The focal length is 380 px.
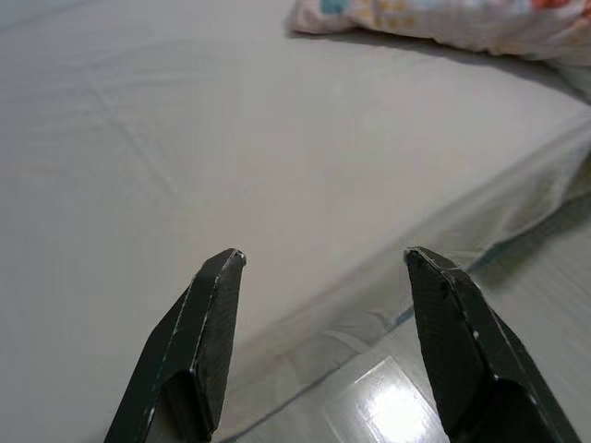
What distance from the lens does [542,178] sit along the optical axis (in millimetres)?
555

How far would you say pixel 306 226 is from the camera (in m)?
0.441

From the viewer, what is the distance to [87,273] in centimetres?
41.2

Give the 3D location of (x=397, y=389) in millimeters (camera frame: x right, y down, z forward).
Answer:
(195, 330, 729)

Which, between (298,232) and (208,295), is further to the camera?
(298,232)

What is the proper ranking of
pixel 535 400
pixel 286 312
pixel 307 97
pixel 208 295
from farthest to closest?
1. pixel 307 97
2. pixel 286 312
3. pixel 208 295
4. pixel 535 400

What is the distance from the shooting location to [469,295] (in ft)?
0.268

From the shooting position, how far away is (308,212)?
1.479 ft

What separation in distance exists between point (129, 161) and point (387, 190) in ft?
1.127

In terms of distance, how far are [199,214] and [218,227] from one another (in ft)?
0.104

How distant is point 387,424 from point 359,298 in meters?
0.372

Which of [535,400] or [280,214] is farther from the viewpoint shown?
[280,214]

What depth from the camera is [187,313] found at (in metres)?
0.079

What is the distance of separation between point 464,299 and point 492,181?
480 mm

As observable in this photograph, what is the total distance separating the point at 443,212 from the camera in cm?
46.8

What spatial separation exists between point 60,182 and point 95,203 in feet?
0.229

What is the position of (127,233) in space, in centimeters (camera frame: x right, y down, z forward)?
(-20.0, 1.6, 43.9)

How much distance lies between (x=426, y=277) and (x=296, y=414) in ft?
2.283

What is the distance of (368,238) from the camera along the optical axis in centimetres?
43.6

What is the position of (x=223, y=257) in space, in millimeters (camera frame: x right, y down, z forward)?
(-20, 10, 102)

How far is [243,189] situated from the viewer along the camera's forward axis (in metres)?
0.471

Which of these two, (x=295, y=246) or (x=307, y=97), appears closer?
(x=295, y=246)

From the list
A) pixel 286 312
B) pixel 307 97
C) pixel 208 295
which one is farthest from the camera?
pixel 307 97
